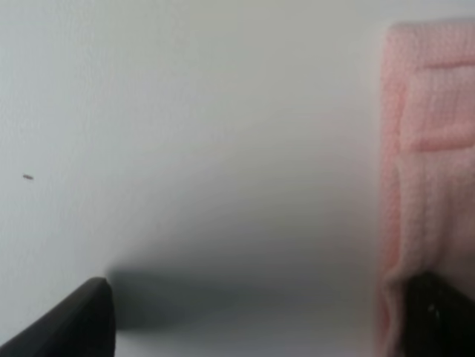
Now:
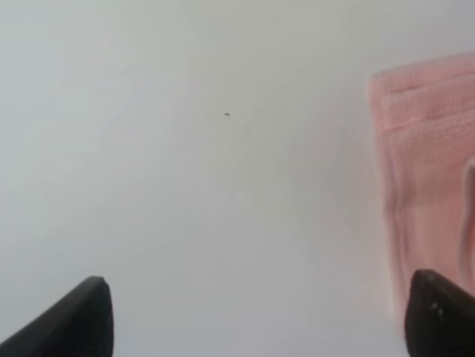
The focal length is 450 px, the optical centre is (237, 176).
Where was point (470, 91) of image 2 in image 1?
out of view
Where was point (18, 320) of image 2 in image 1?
out of view
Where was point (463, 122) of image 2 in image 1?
out of view
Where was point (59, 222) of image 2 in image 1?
out of view
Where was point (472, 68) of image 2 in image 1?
out of view
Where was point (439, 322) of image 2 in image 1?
on the gripper
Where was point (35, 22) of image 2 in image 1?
out of view
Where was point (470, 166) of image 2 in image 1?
out of view
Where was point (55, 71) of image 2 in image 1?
out of view
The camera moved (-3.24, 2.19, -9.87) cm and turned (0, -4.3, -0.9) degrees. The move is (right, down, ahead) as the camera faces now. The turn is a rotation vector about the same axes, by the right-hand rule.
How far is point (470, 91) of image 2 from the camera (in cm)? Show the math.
In image 1: out of view, so can't triangulate
Depth ≈ 19.0 cm
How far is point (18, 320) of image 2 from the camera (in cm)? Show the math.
In image 1: out of view, so can't triangulate
Depth ≈ 23.5 cm
